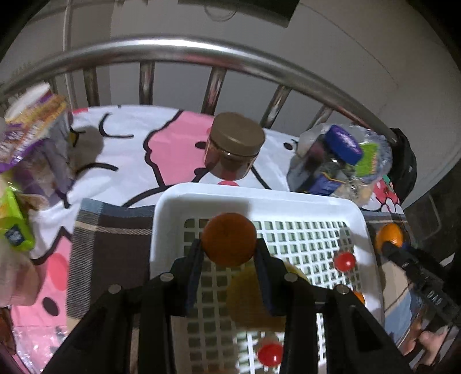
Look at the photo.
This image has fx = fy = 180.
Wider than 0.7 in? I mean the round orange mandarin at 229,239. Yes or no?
Yes
